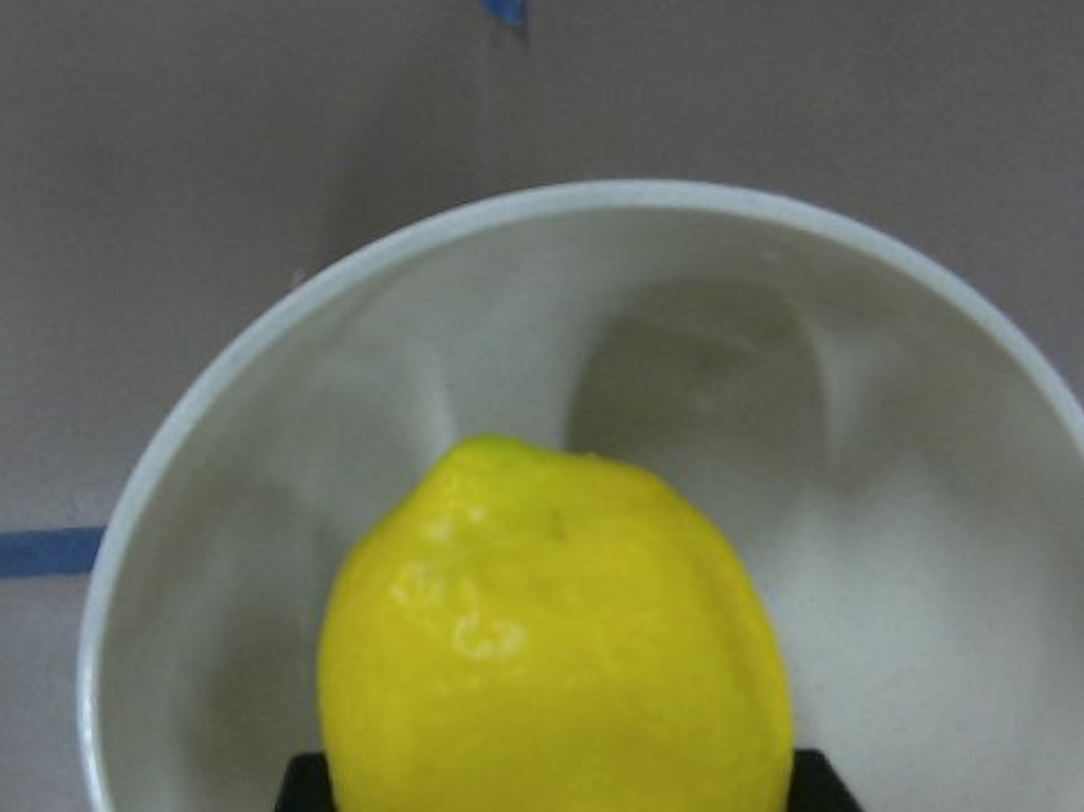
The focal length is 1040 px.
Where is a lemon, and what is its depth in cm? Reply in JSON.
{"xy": [555, 705], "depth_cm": 12.9}
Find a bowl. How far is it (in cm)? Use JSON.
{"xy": [908, 482], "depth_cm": 18.0}
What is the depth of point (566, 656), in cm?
13.0
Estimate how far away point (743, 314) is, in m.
0.19
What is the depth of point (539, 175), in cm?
19.6
